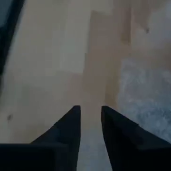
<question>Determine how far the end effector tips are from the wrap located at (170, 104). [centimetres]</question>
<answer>The fingertips are 22.6 centimetres from the wrap located at (170, 104).</answer>
